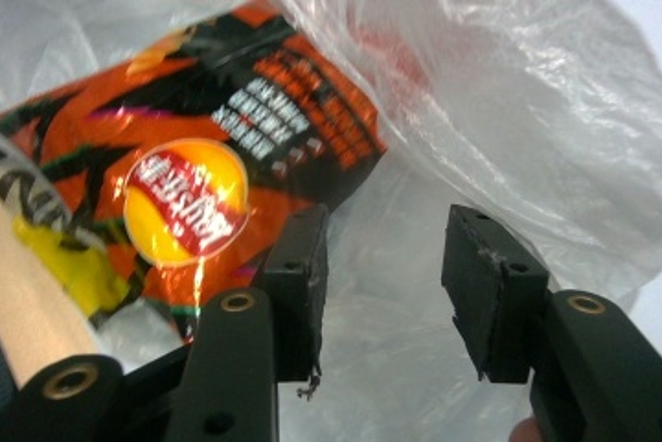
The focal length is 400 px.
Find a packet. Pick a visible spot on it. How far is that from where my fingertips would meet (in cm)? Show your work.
Where the fingertips would meet: at (378, 244), depth ≈ 11.2 cm
Packet: at (186, 175), depth ≈ 13.8 cm
Forward = object depth - fingertip depth = 13.8 - 11.2 = 2.6 cm
Right of the fingertips ≈ -6.4 cm
Down from the fingertips ≈ -2.2 cm
Total distance = √(forward² + right² + down²) = √(2.6² + (-6.4)² + (-2.2)²) = 7.2 cm
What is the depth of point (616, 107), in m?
0.24
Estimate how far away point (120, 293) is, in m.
0.15
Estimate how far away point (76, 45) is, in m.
0.28
